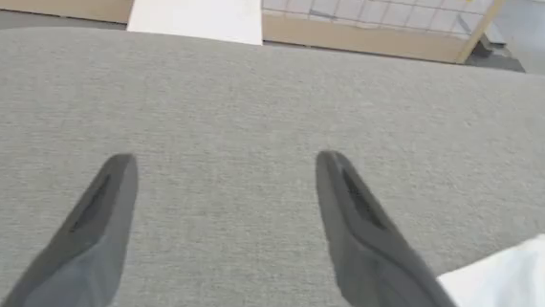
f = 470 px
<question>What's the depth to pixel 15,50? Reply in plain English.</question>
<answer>Maybe 36.8 centimeters.</answer>
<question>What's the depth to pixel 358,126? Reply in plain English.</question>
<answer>Maybe 36.4 centimeters.</answer>
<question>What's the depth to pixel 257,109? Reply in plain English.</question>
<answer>Maybe 36.0 centimeters.</answer>
